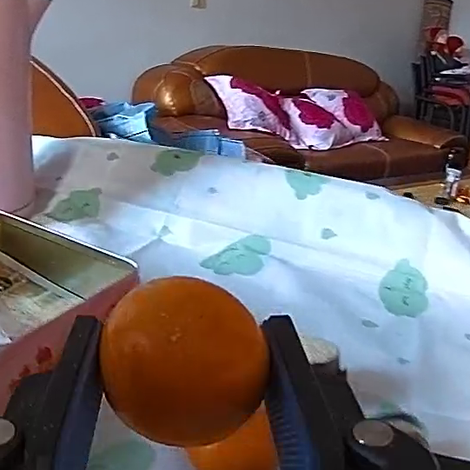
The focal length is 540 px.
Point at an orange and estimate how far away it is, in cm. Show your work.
Location: (183, 353)
Endpoints: (100, 361), (268, 361)
Apparent span = 268 - 100 = 168 px
True span: about 3.2 cm
Distance = focal length * true span / apparent span = 540 * 3.2 / 168 = 10.3 cm
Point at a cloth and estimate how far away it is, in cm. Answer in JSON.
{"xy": [454, 321], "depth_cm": 37.4}
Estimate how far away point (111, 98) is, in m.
2.868
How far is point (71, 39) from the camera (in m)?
2.658
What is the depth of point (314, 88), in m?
3.209
